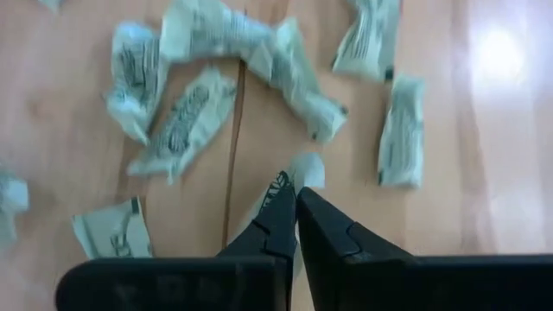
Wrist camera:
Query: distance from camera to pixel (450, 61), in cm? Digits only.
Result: 15.8
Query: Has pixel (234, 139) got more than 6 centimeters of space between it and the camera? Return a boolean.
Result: True
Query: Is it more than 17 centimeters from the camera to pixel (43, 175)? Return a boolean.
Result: False
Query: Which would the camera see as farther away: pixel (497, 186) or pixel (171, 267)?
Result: pixel (497, 186)
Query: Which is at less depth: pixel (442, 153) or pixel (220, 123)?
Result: pixel (220, 123)
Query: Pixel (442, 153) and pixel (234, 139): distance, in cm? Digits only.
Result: 10.9
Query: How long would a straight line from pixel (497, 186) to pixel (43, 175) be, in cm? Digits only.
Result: 21.4
